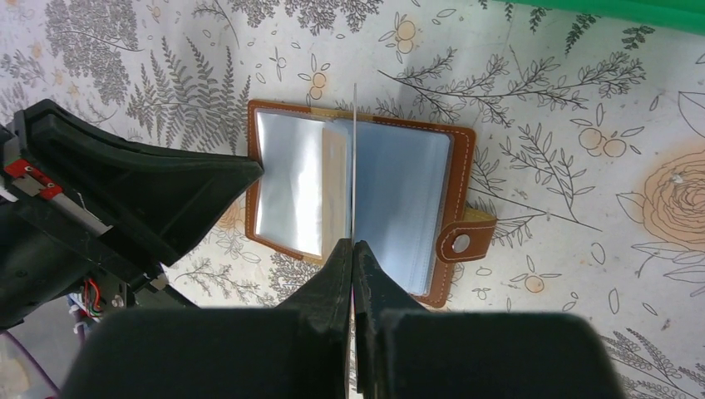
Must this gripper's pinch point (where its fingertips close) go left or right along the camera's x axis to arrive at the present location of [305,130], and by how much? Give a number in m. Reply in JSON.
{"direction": "left", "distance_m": 0.031}

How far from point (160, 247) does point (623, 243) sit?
0.799 ft

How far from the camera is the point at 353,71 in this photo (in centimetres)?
21.1

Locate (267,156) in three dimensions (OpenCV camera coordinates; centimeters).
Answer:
(-6.2, -3.3, 25.2)

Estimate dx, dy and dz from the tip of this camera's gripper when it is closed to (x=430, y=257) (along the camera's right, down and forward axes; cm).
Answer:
(4.2, 1.2, 5.2)

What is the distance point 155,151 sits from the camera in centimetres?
21.4

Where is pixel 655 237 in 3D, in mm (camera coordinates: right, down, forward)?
(133, 15, 158)

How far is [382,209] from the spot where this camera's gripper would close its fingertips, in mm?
62

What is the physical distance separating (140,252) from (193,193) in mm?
45

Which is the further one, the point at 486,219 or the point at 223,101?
the point at 223,101

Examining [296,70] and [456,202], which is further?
[296,70]

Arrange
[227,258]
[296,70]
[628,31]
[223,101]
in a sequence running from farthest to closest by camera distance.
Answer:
[227,258] > [223,101] > [296,70] > [628,31]

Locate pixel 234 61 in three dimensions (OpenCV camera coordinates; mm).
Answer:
(-85, -100, 252)

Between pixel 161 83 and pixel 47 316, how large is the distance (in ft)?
1.53

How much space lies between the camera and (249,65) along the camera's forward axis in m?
0.25

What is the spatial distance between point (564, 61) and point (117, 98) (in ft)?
1.18

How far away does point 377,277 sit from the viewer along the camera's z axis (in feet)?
0.33

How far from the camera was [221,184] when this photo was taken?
23.5 centimetres

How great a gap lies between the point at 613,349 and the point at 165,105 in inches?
13.75

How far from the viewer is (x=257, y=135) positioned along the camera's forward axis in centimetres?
25.2

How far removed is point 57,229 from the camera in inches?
6.45

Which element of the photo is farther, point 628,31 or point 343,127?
point 343,127

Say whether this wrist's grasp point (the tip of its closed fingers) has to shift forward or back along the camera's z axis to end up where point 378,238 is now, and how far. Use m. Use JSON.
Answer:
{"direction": "forward", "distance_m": 0.064}

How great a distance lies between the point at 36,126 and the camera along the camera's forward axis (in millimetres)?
163

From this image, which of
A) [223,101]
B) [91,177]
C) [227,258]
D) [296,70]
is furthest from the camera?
[227,258]

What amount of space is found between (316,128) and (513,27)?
11.9 cm

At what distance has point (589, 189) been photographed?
166 mm
